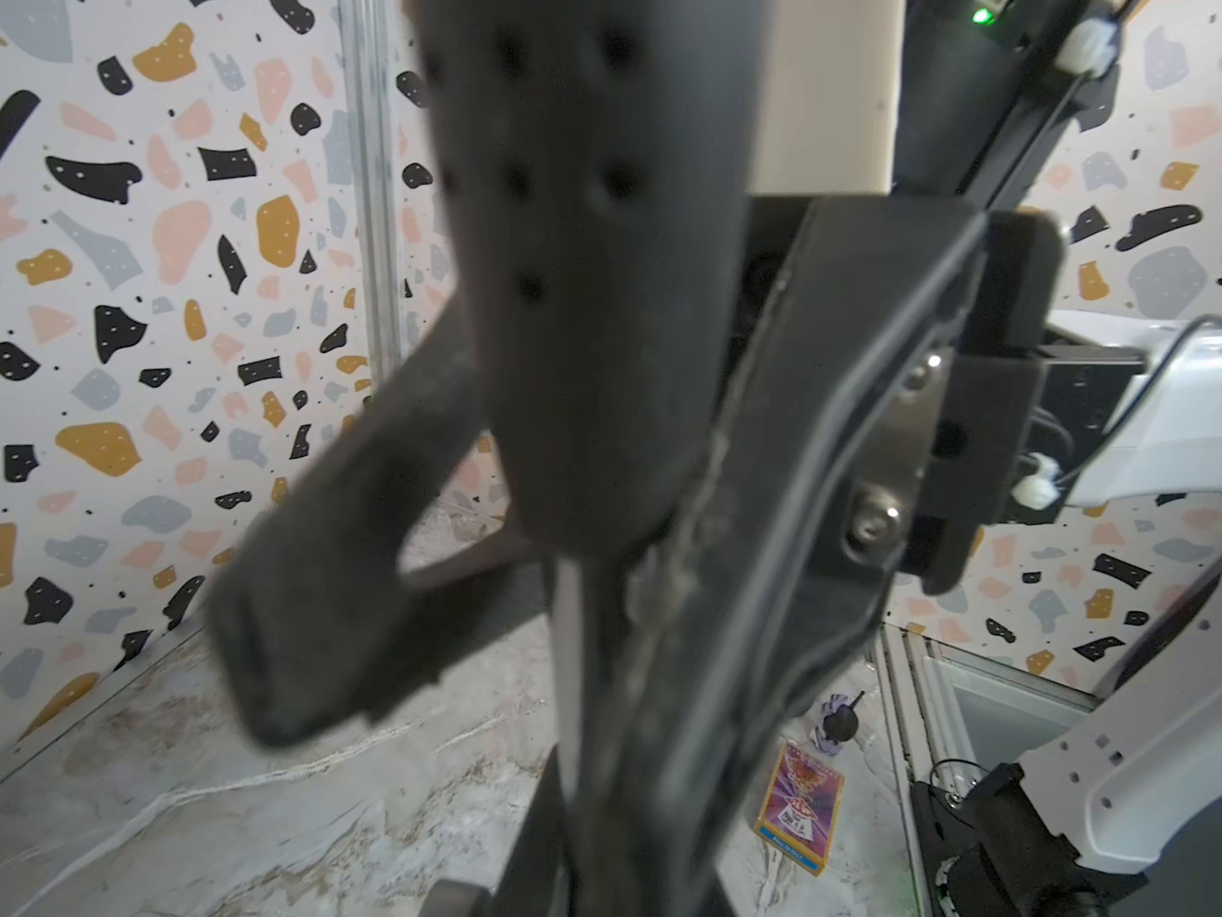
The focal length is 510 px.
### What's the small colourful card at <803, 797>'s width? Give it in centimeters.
6.4cm

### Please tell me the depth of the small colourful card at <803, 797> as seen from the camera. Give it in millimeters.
465mm

